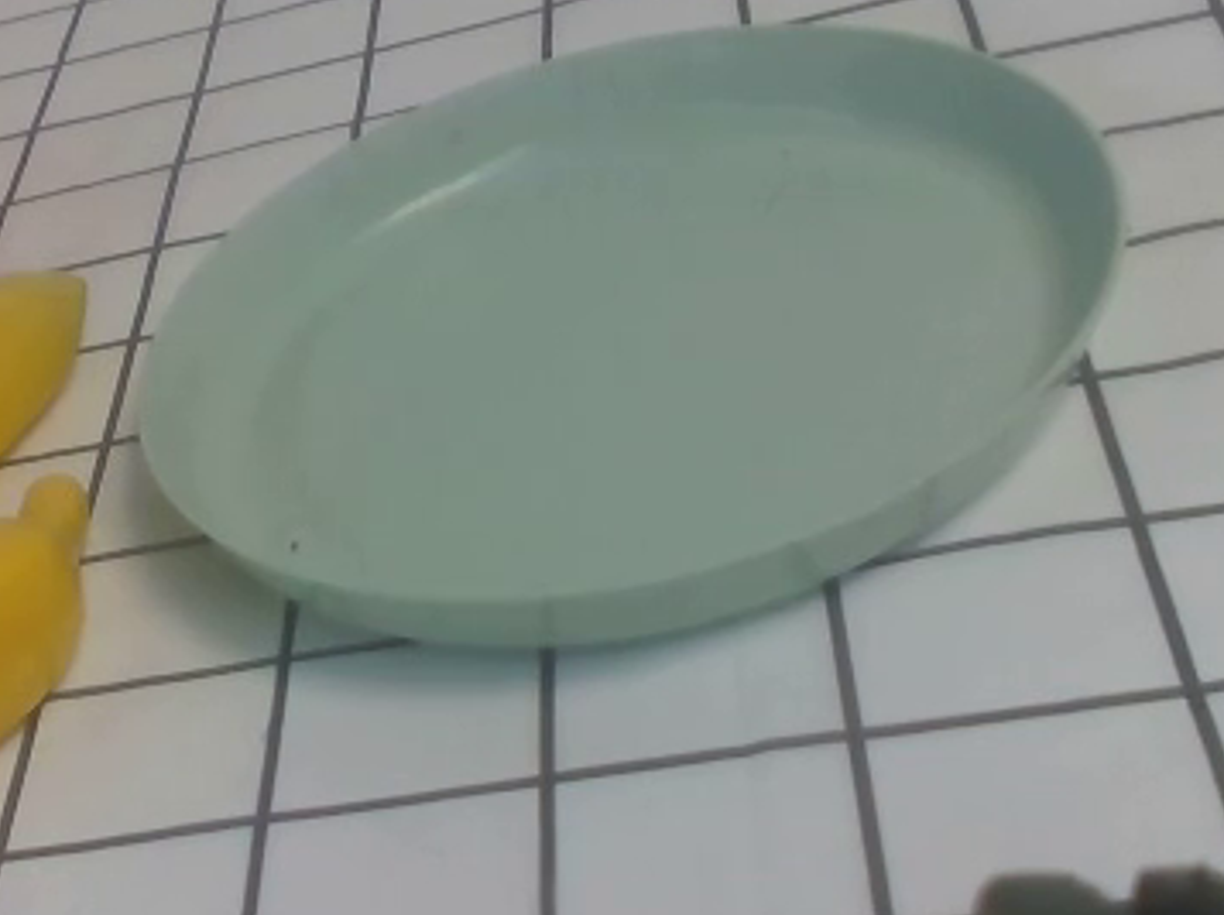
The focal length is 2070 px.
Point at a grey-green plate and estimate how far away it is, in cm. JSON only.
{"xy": [639, 334], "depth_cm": 40.8}
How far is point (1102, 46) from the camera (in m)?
0.441
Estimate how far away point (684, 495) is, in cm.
37.0
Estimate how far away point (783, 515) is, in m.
0.357
